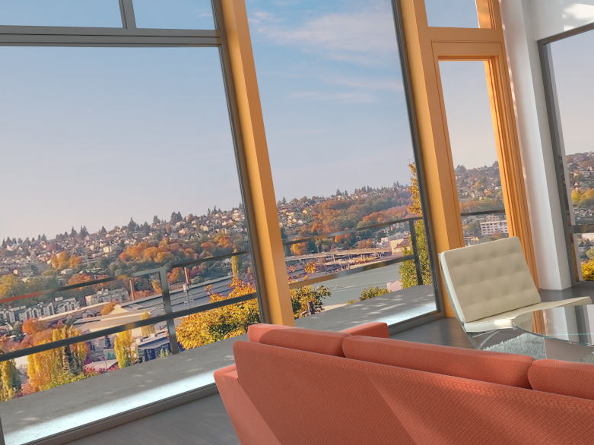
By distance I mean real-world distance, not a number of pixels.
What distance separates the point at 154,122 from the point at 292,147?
1.22m

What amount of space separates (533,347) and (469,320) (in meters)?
0.61

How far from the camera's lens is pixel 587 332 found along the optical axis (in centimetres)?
338

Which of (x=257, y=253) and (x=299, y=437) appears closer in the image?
(x=299, y=437)

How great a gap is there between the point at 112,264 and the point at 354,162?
7.71ft

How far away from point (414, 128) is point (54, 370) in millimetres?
3822

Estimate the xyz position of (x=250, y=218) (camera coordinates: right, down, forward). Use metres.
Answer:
(-0.36, -0.03, 5.31)

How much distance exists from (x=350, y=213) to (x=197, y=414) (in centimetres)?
224

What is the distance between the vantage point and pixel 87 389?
4549mm

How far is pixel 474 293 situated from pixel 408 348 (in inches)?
106

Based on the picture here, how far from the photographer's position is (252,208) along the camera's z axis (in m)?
5.32

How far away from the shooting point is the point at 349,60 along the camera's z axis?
19.8ft

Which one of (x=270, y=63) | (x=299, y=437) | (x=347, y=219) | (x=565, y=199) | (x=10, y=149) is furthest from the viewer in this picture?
(x=565, y=199)

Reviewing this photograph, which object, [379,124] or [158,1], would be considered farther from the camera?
[379,124]

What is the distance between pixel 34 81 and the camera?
14.7 feet

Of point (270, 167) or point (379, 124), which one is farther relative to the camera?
point (379, 124)

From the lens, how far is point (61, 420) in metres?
4.44

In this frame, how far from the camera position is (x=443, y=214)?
6324 millimetres

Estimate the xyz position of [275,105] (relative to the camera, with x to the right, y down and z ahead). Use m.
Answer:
(-0.17, -0.97, 5.54)

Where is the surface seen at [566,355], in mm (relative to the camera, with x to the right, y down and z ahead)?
(1365, 677, 3407)

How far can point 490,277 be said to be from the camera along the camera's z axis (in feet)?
15.5

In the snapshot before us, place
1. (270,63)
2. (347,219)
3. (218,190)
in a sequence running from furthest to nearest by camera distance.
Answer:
(347,219)
(270,63)
(218,190)

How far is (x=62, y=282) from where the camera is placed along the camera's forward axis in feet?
14.7
